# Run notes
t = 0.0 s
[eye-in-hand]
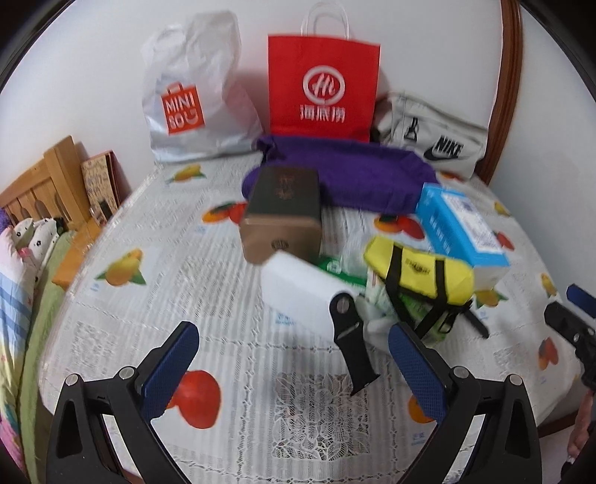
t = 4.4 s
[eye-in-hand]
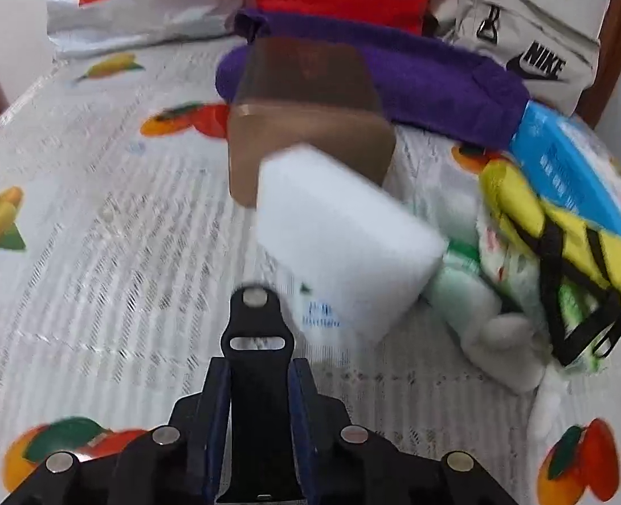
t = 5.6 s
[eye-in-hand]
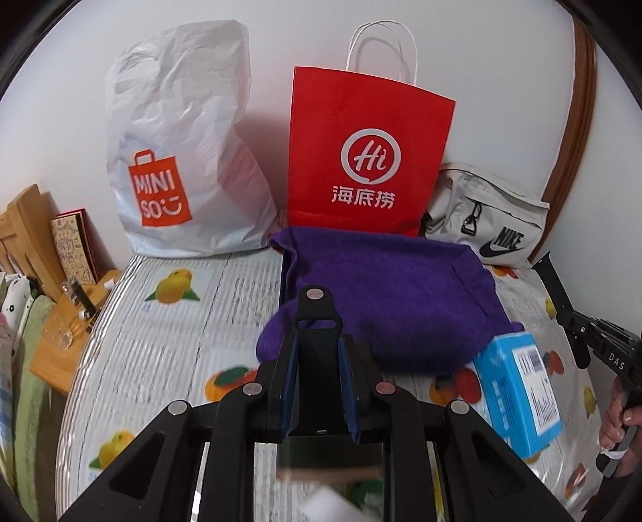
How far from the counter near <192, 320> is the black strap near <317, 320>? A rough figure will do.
21 cm
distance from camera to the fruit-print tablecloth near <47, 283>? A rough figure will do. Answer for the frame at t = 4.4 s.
14 cm
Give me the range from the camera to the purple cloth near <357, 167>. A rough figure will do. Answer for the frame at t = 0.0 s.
42 cm
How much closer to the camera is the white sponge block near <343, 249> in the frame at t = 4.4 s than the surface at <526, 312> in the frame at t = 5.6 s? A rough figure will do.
22 cm
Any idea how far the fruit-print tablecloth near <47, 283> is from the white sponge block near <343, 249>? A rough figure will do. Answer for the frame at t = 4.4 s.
15 cm
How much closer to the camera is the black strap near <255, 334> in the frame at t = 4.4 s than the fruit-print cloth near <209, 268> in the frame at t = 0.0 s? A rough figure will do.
12 cm
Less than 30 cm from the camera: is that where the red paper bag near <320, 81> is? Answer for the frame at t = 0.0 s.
no
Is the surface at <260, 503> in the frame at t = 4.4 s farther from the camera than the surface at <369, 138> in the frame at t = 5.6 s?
no
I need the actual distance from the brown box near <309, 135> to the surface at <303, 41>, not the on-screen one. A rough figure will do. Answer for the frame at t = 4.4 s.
11 cm
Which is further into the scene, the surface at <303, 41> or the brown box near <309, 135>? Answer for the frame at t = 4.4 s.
the surface at <303, 41>
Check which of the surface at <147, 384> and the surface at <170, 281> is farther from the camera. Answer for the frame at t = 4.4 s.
the surface at <170, 281>
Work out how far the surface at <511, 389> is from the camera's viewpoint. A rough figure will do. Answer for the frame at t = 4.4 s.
15 cm
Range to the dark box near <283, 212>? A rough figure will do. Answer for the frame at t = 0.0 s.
22 cm
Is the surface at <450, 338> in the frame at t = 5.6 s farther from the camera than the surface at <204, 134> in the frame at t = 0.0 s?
no
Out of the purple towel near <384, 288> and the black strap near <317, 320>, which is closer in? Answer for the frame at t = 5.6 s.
the black strap
